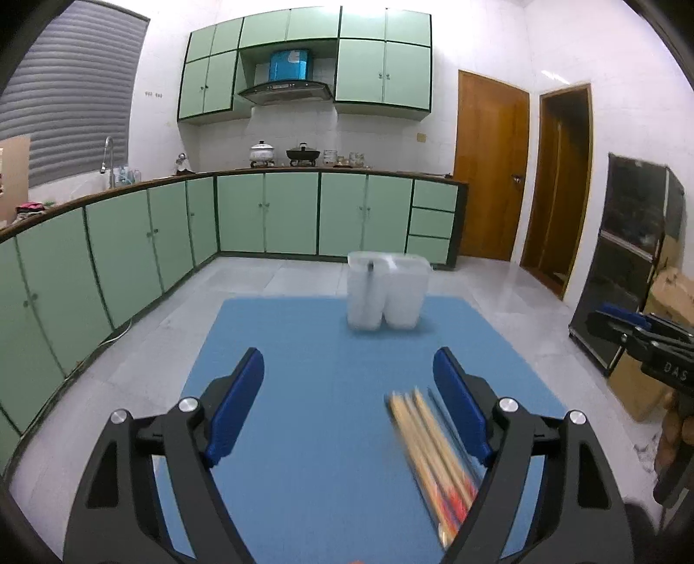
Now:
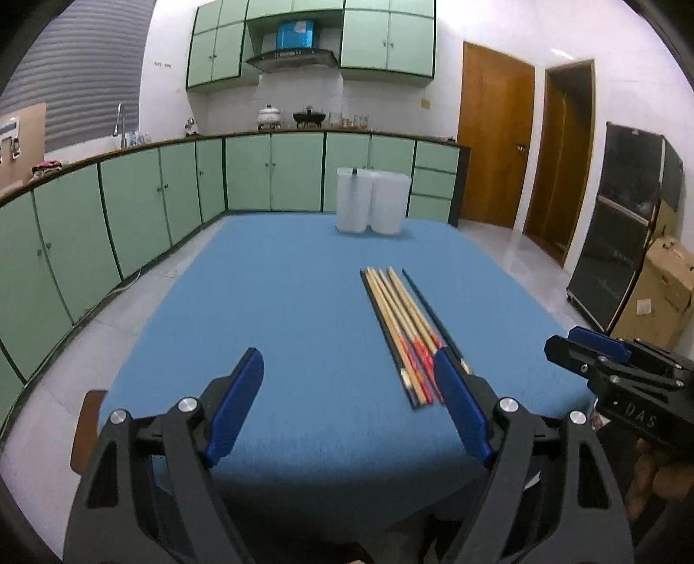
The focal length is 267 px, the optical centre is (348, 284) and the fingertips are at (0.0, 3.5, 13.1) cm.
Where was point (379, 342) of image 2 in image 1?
[406, 480]
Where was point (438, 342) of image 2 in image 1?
[469, 488]
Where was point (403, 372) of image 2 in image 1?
[439, 529]
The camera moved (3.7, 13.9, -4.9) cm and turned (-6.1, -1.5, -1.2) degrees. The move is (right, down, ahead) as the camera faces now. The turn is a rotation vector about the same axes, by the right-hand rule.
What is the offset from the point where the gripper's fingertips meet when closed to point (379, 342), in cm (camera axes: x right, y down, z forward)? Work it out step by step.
In image 1: (406, 480)
Lens distortion: too large to triangulate
Depth ≈ 27.8 cm
Right of the camera = (x − centre x) × depth / focal length = (379 − 348) × 27.8 / 267 = 3.2 cm
Down from the camera = (y − centre y) × depth / focal length = (342 − 284) × 27.8 / 267 = 6.0 cm
From the fingertips = (right, down, depth) − fingertips = (3.2, 6.0, 27.8) − (0.0, 3.5, 13.1) = (3.2, 2.5, 14.7) cm
Would the fingertips close on that exact spot? no
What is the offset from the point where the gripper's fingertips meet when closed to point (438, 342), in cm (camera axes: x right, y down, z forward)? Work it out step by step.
In image 1: (469, 488)
Lens distortion: too large to triangulate
Depth ≈ 27.3 cm
Right of the camera ≈ 9.7 cm
Down from the camera ≈ 6.4 cm
From the fingertips = (right, down, depth) − fingertips = (9.7, 6.4, 27.3) − (0.0, 3.5, 13.1) = (9.7, 2.9, 14.2) cm
Would the fingertips close on that exact spot? no
